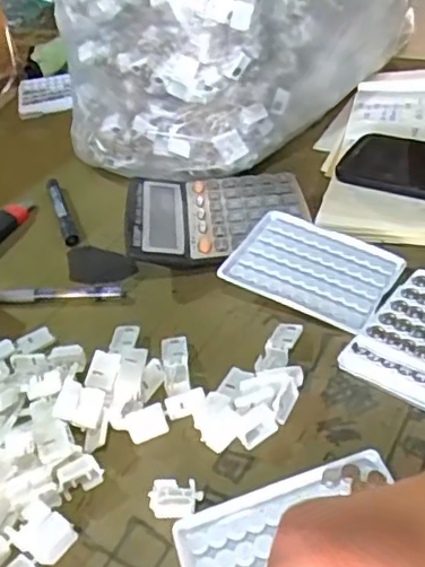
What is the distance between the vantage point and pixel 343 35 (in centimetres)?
65.1

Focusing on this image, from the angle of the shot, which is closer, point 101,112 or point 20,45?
point 101,112

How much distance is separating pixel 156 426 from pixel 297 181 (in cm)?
30.4

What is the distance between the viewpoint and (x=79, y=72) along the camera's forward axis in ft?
2.281

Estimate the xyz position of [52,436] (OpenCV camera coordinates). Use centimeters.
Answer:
(-10.4, 9.9, 44.0)

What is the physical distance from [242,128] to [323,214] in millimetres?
121

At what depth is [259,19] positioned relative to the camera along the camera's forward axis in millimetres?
564

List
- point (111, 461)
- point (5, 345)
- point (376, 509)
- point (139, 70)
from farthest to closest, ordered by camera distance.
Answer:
point (139, 70)
point (5, 345)
point (111, 461)
point (376, 509)

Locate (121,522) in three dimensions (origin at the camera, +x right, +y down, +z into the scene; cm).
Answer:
(-5.4, 14.3, 41.0)

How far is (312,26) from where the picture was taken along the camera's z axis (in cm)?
60.9

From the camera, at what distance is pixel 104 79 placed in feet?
2.183

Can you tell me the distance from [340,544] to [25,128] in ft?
2.582

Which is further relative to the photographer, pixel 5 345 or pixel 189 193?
pixel 189 193

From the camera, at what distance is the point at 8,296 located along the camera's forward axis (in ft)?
1.920

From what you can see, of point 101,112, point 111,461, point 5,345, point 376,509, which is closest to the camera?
point 376,509

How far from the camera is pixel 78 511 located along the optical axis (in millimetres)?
421

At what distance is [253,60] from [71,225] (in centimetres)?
24.2

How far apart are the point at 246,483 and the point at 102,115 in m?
0.426

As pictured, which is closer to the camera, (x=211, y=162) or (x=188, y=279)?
(x=188, y=279)

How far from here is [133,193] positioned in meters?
0.647

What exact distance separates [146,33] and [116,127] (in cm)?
10.3

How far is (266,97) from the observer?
0.634 metres

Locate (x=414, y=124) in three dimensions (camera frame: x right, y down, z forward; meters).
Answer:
(0.220, -0.173, 0.701)
